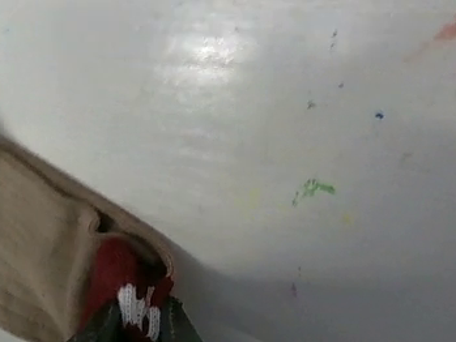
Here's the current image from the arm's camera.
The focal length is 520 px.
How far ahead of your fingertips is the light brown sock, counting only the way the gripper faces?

Approx. 1.5 in

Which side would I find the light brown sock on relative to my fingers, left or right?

Left

